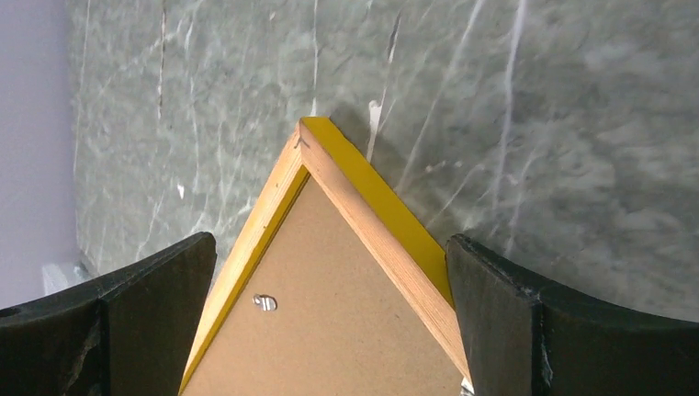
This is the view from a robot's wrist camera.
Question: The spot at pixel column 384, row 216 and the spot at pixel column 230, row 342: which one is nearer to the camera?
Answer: Out of the spot at pixel column 384, row 216 and the spot at pixel column 230, row 342, closest to the camera is the spot at pixel column 384, row 216.

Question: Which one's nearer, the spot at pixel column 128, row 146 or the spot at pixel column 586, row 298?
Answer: Comparing how far the spot at pixel column 128, row 146 and the spot at pixel column 586, row 298 are from the camera, the nearer is the spot at pixel column 586, row 298.

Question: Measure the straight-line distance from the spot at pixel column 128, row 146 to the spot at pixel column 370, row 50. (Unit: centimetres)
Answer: The spot at pixel column 370, row 50 lies at a distance from the spot at pixel column 128, row 146 of about 31.1 cm.

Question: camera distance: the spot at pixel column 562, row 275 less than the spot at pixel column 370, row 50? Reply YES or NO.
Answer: YES

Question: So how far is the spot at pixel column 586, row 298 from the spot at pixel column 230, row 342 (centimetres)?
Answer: As the crow flies, the spot at pixel column 586, row 298 to the spot at pixel column 230, row 342 is 24.2 cm.

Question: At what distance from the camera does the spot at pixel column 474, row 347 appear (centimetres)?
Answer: From where the picture was taken, the spot at pixel column 474, row 347 is about 11.8 cm away.

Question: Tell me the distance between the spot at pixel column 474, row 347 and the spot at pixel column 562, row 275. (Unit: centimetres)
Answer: The spot at pixel column 562, row 275 lies at a distance from the spot at pixel column 474, row 347 of about 4.1 cm.

